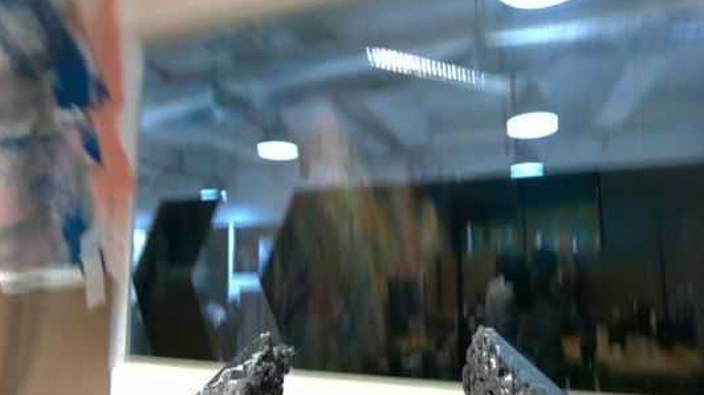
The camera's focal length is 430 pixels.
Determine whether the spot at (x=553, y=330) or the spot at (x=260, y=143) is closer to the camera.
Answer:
the spot at (x=553, y=330)
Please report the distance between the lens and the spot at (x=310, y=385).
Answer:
92.7 cm
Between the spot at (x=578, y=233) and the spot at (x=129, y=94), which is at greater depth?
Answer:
the spot at (x=129, y=94)
